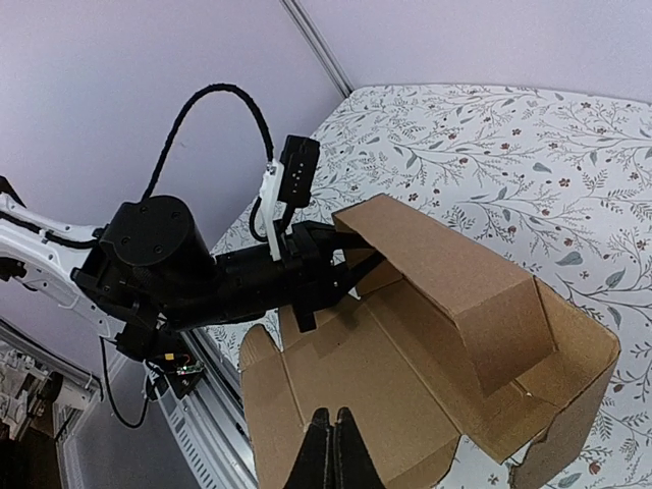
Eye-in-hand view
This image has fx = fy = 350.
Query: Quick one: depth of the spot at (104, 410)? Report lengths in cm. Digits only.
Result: 62.3
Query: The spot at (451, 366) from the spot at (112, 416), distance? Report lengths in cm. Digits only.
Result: 73.1
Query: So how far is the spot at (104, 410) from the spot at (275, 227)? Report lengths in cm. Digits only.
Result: 71.5
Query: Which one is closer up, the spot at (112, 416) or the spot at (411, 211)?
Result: spot at (411, 211)
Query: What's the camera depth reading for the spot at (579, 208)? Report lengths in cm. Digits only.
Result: 36.5
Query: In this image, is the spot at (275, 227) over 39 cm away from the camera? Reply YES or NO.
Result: NO
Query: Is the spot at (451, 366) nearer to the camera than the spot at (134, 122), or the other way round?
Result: spot at (451, 366)
